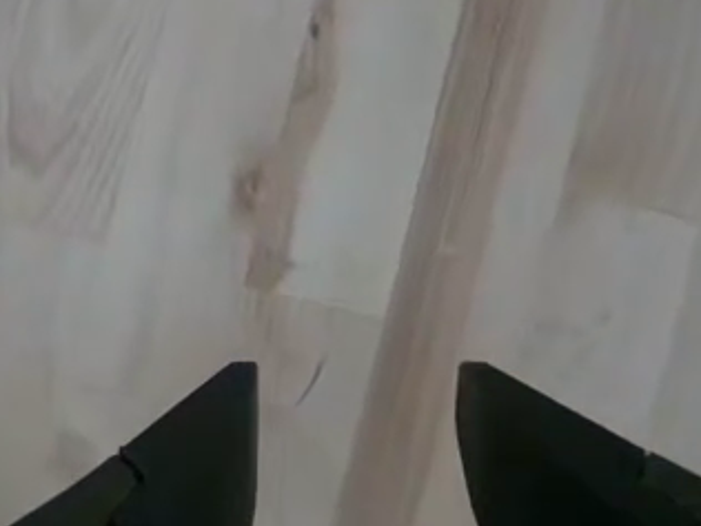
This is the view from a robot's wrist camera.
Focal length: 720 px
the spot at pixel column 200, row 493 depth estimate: 6.7 centimeters
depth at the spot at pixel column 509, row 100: 24.0 centimeters
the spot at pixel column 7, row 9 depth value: 22.5 centimeters
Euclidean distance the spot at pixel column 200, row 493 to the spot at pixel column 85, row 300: 17.3 centimeters
